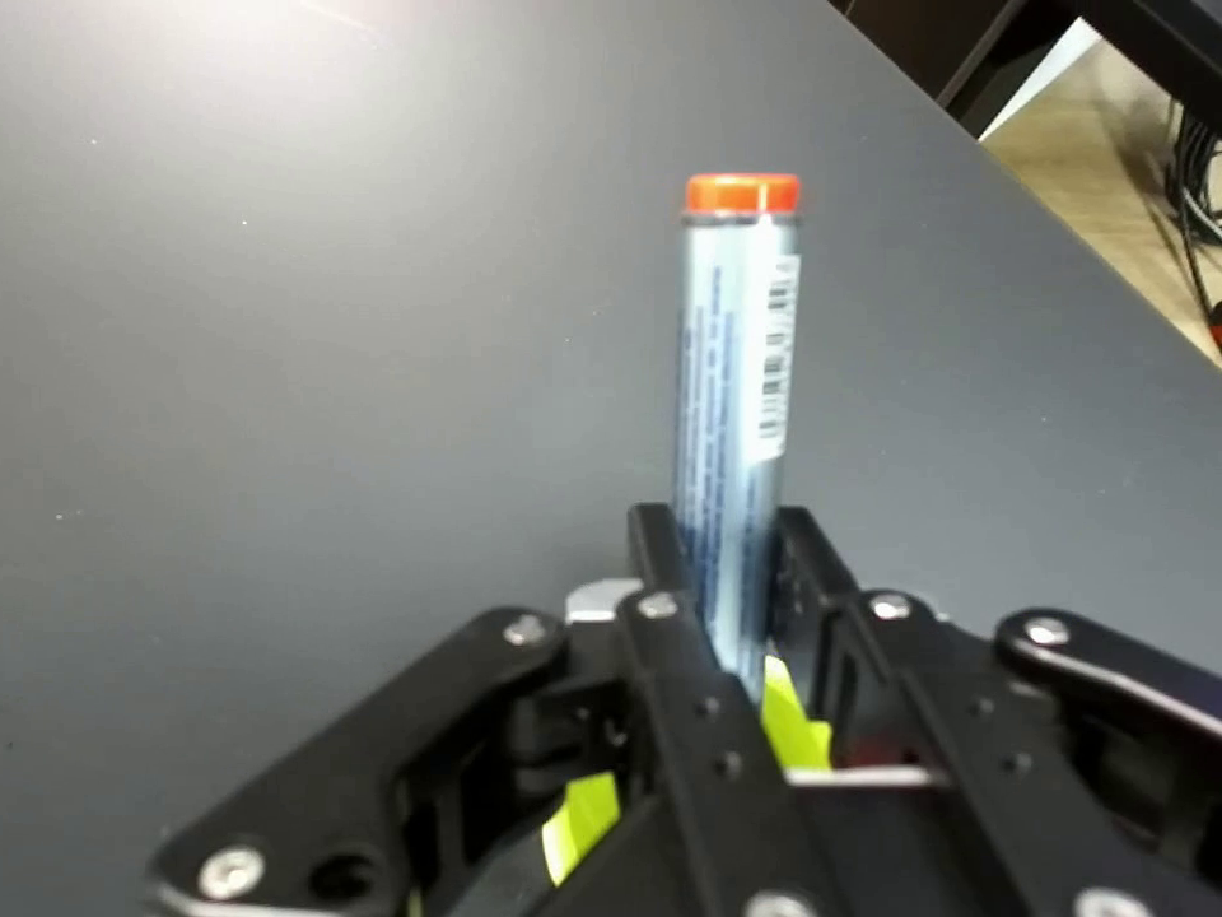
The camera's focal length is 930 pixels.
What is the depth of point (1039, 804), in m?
0.083
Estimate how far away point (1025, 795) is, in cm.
8.4
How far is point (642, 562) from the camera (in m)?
0.149
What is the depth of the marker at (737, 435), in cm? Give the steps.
True span ~ 1.8 cm
Opposite edges: (677, 433), (784, 437)
Span in the image = sqrt((784 - 677)**2 + (437 - 433)**2) = 107 px
Distance from the camera = focal length * true span / span in the image = 930 * 1.8 / 107 = 15.6 cm
